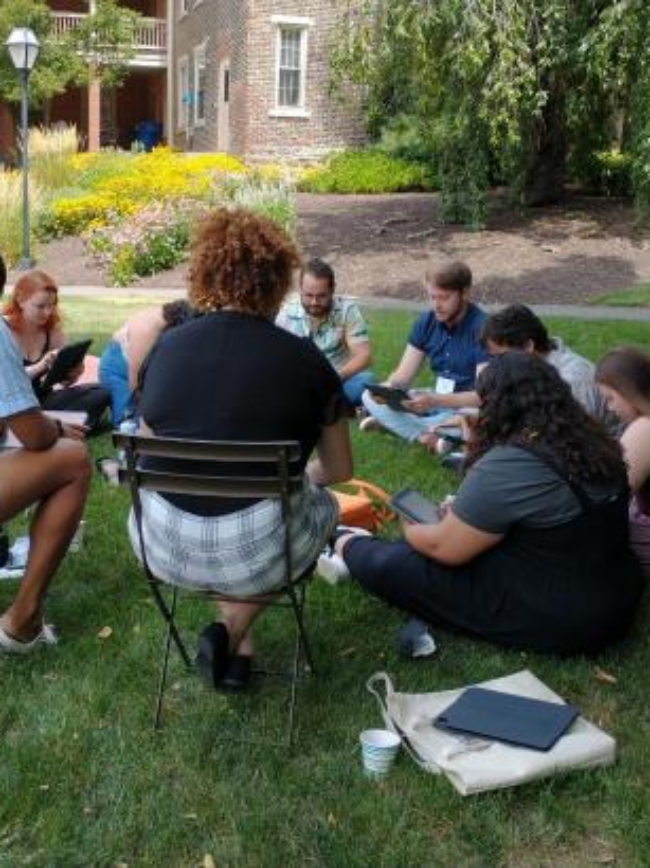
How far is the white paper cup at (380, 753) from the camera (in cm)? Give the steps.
Endpoints: (379, 728), (379, 778)
True span ≈ 13.6 cm
Span in the image = 778 − 728 = 50 px
Focal length ≈ 1030 px
Distance = focal length × true span ÷ span in the image = 1030 × 13.6 ÷ 50 = 280.2 cm
